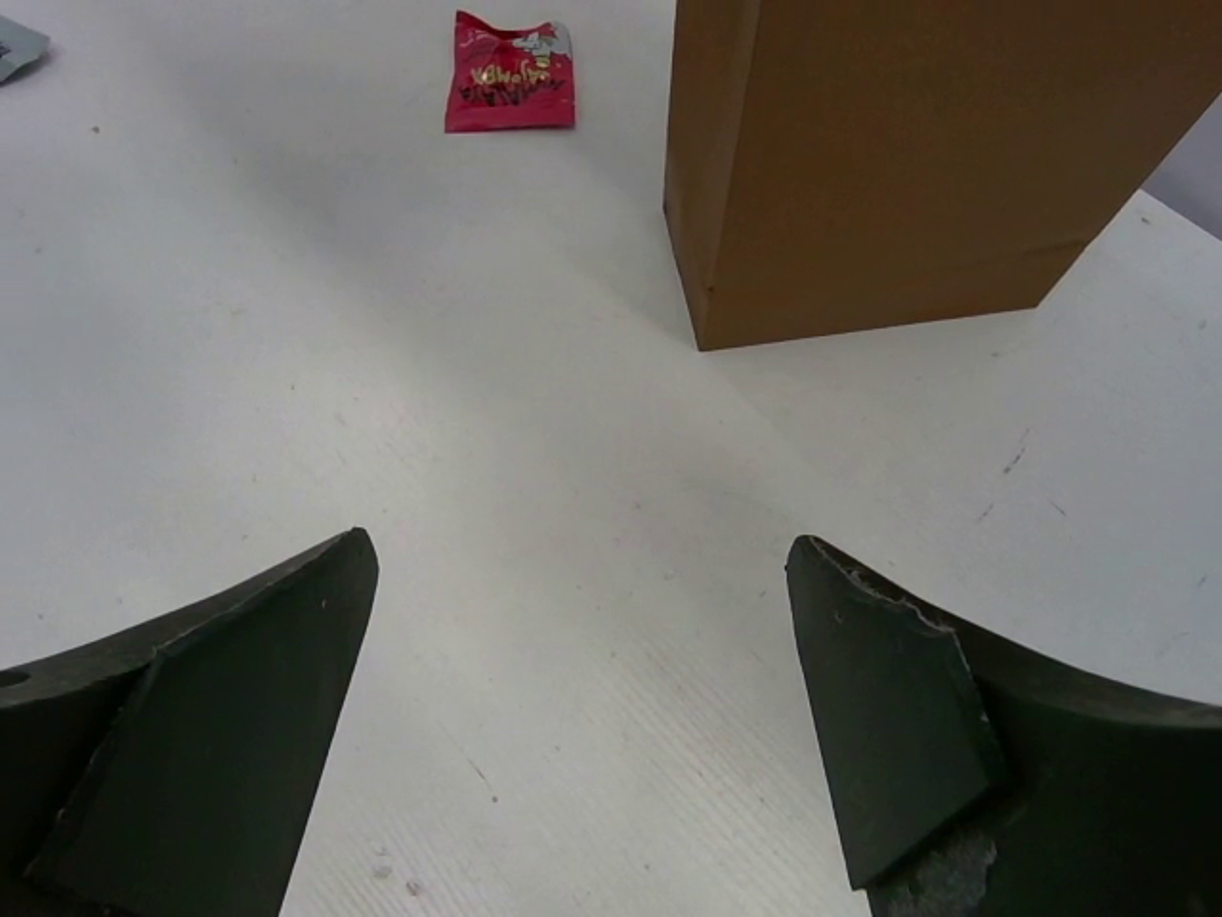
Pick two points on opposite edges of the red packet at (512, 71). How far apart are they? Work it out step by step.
True span ≈ 8.3 cm
Edges: (455, 71), (573, 71)
Span in the image = 573 - 455 = 118 px
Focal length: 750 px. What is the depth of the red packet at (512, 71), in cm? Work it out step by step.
Distance from the camera = focal length · true span / span in the image = 750 · 8.3 / 118 = 52.8 cm
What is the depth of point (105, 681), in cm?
7.5
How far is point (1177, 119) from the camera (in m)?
0.323
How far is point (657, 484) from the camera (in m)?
0.399
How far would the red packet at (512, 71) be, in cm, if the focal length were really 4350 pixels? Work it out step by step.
Distance from the camera = focal length · true span / span in the image = 4350 · 8.3 / 118 = 306.0 cm
